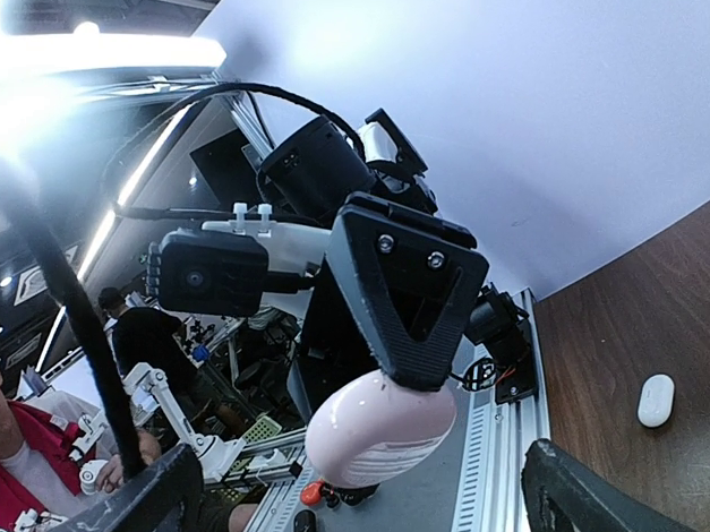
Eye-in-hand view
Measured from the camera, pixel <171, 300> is 15.7 cm away.
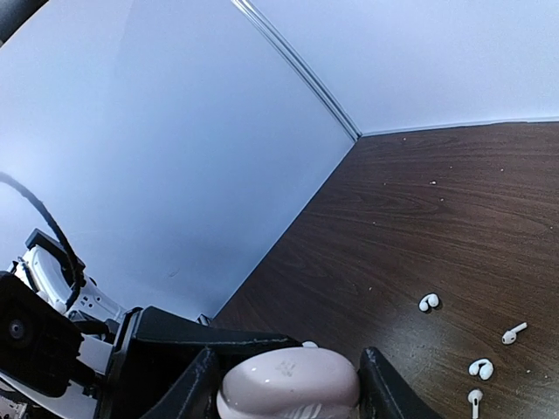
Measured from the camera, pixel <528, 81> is 37.5 cm away.
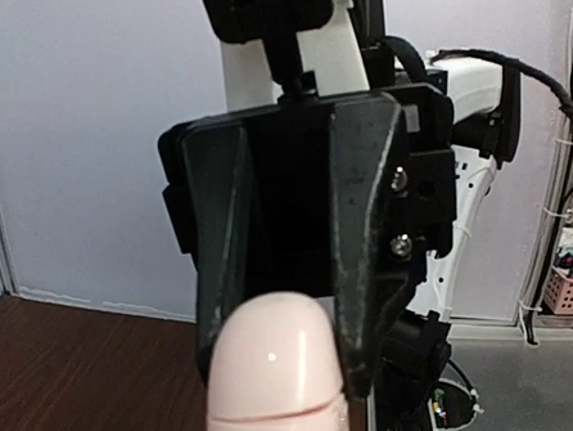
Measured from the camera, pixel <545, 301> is 74.3 cm away.
